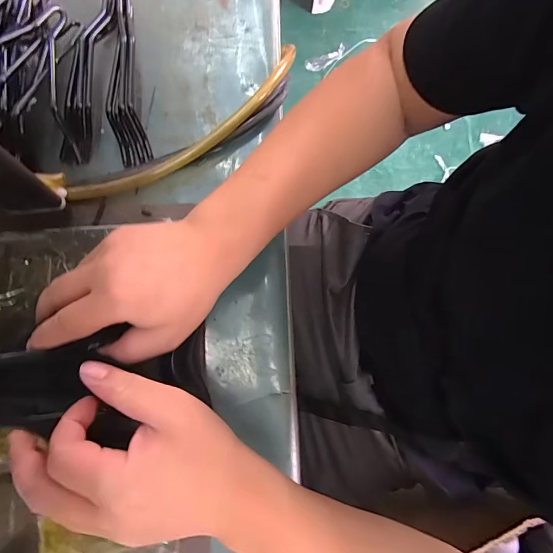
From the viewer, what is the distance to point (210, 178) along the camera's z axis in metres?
0.397

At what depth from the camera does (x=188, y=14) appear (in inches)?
16.77

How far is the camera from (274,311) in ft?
1.292

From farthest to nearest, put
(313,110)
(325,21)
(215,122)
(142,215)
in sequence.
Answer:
(325,21) > (215,122) > (142,215) > (313,110)

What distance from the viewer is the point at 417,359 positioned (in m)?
0.389

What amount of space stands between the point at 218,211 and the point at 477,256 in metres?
0.225

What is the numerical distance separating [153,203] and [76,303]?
0.171m

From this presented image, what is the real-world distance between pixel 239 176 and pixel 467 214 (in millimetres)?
199

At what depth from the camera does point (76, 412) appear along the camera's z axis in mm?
231

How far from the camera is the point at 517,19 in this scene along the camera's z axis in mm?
233

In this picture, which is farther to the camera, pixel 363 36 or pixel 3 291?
pixel 363 36

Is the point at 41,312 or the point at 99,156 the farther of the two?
the point at 99,156

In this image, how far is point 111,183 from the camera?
0.363 metres

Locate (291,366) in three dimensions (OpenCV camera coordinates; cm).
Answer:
(1.3, 9.1, 38.3)

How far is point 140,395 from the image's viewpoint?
23.1cm

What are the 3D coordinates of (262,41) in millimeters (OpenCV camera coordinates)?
(-19, -283, 433)

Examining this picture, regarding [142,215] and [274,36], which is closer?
[142,215]

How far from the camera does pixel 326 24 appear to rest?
129.1 centimetres

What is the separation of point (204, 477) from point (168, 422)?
1.49 inches

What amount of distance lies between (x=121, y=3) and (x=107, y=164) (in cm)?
18.1

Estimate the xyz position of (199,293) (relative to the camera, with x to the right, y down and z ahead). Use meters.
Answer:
(-0.057, 0.012, 0.259)

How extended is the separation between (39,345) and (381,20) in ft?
5.041

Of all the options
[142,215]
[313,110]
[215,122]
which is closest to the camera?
[313,110]
